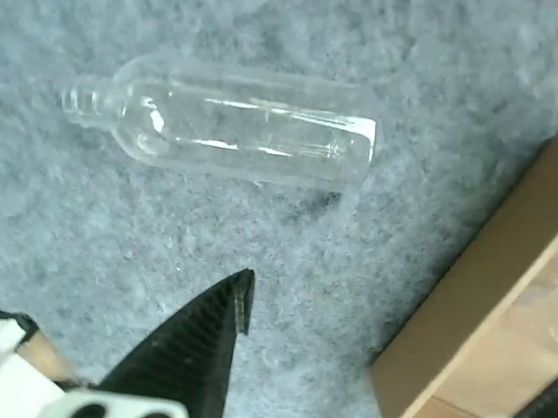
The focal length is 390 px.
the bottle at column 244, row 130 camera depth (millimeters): 174
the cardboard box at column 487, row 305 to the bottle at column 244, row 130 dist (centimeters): 13
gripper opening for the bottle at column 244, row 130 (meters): 0.05
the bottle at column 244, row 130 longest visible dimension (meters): 0.14
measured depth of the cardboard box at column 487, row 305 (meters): 0.17
